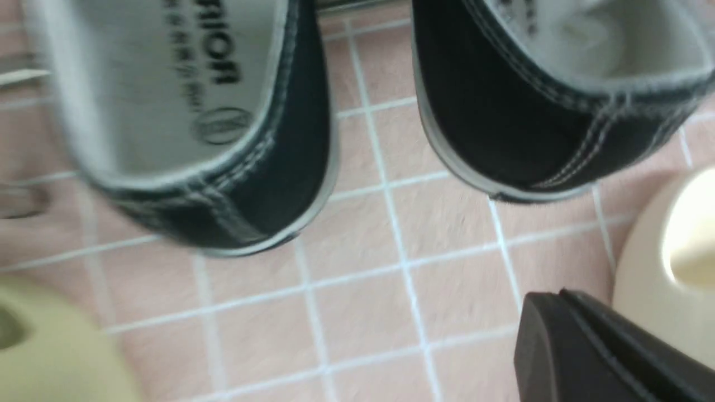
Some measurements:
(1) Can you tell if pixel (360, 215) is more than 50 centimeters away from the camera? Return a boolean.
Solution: False
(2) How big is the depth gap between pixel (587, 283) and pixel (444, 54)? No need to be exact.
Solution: 11 centimeters.
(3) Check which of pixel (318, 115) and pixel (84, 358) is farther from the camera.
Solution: Pixel (84, 358).
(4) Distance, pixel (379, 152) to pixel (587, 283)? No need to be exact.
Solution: 12 centimeters.
